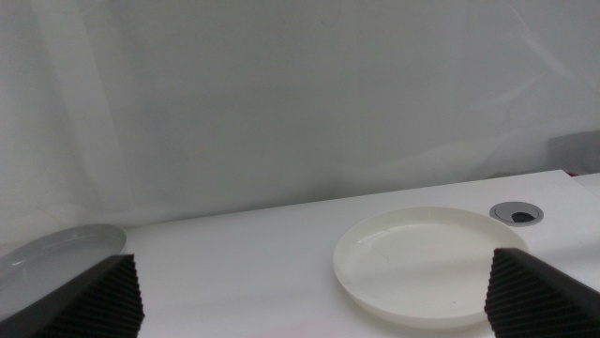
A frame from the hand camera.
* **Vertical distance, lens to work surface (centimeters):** 27.0
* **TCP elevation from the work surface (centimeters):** 19.7
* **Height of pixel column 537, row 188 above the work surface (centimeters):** 0.0
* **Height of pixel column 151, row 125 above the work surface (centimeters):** 14.7
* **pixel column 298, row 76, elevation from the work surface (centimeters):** 18.0
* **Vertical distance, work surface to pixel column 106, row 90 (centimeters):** 20.3
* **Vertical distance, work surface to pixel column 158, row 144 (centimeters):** 11.9
